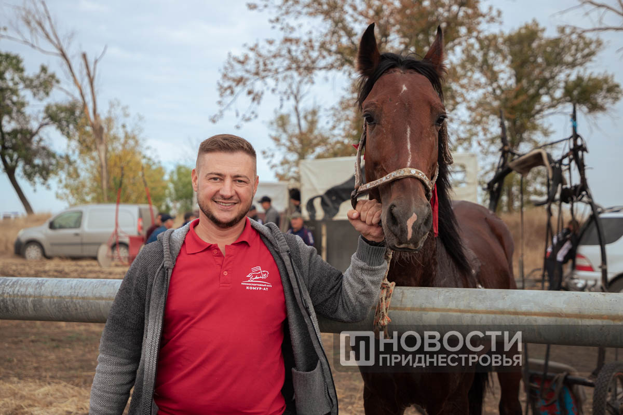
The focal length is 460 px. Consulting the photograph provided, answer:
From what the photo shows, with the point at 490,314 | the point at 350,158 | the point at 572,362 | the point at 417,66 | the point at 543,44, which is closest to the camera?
the point at 490,314

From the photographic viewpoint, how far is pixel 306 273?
1.73m

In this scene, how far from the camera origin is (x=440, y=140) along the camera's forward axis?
2.19 meters

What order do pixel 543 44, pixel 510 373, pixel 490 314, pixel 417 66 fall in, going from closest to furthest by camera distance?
pixel 490 314 → pixel 417 66 → pixel 510 373 → pixel 543 44

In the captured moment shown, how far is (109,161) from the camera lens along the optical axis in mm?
27656

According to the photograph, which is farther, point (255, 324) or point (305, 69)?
point (305, 69)

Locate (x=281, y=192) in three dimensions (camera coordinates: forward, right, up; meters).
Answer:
(17.83, -1.17, 0.57)

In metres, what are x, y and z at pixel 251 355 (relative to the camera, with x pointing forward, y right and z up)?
(1.62, -0.21, -0.52)

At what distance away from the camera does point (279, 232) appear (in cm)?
183

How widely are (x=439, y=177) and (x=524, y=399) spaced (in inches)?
139

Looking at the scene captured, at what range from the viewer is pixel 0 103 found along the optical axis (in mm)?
30250

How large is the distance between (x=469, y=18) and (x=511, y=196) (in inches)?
432

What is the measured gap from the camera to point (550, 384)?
389cm

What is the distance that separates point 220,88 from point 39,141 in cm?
2299

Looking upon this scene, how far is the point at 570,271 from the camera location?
6.59 m

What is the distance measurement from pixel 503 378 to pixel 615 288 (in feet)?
12.5

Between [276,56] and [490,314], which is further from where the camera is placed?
[276,56]

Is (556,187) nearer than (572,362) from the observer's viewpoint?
Yes

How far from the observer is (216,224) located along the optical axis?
67.1 inches

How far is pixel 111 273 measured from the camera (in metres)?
11.9

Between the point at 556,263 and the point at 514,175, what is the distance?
1882cm

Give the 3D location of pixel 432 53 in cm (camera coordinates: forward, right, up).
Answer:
(232, 61, 77)

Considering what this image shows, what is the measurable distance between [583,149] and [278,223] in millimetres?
7918
